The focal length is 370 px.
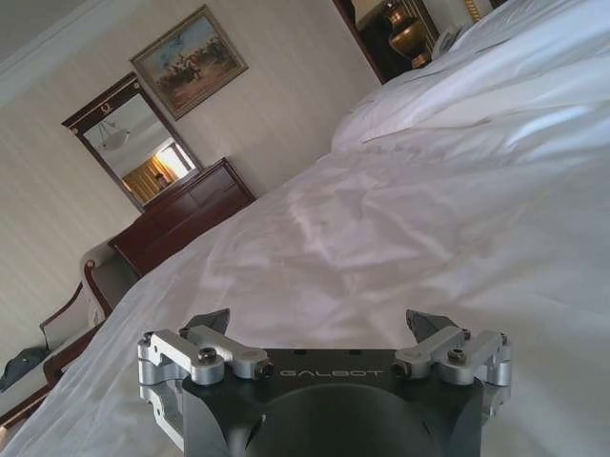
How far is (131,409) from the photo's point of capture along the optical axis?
0.48 metres

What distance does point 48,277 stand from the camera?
3390 millimetres

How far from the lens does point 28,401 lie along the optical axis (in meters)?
2.85

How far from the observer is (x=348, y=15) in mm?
3216

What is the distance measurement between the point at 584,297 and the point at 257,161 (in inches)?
132.07

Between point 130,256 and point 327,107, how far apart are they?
2164mm

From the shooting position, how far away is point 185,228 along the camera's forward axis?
10.001 feet

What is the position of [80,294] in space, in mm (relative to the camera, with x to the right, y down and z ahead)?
(-1996, 575, 3361)

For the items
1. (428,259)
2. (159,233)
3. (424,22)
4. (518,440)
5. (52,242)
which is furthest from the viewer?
(52,242)

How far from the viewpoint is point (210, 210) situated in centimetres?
304.5

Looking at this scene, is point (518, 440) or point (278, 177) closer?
point (518, 440)

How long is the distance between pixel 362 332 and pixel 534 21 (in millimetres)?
555

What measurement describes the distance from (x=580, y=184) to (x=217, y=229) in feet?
3.98

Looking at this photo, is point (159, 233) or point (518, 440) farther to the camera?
point (159, 233)

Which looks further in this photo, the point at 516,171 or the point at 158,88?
the point at 158,88

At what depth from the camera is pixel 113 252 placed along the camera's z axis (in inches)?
117.42

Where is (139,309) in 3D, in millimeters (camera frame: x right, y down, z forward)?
(-427, 208, 986)

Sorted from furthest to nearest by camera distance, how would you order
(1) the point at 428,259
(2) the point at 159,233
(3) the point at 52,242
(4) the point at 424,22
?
(3) the point at 52,242, (2) the point at 159,233, (4) the point at 424,22, (1) the point at 428,259

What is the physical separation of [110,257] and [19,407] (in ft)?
4.34

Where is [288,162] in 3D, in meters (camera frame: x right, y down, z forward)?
(-0.116, -0.646, 3.492)

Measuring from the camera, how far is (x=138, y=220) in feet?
9.82

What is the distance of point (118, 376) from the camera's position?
2.024 ft

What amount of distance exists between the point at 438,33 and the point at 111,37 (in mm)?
2610
